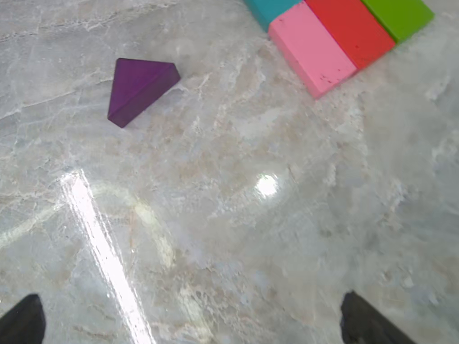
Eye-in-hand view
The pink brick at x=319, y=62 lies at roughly 8.1 inches from the camera.
